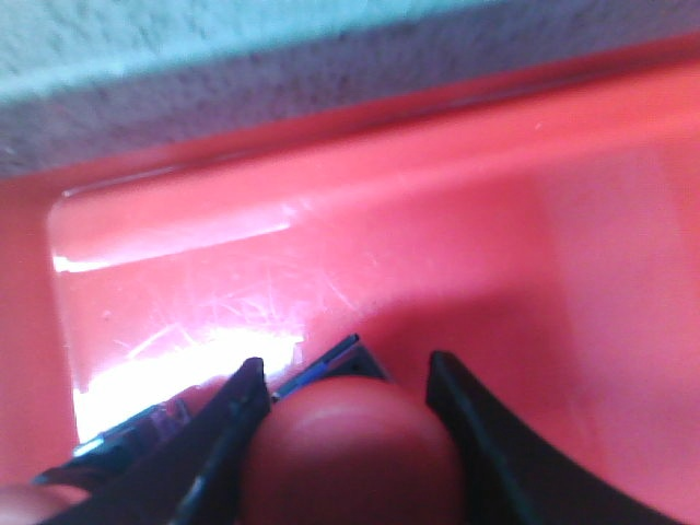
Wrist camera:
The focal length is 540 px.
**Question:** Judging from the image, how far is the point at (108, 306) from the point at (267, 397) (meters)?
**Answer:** 0.100 metres.

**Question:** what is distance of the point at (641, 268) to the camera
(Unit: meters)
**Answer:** 0.173 metres.

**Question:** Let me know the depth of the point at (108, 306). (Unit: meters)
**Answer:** 0.177 metres.

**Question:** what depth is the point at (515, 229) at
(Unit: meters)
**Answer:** 0.176 metres.

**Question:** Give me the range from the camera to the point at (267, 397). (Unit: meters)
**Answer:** 0.100 metres.

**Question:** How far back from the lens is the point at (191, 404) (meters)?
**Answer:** 0.173 metres.

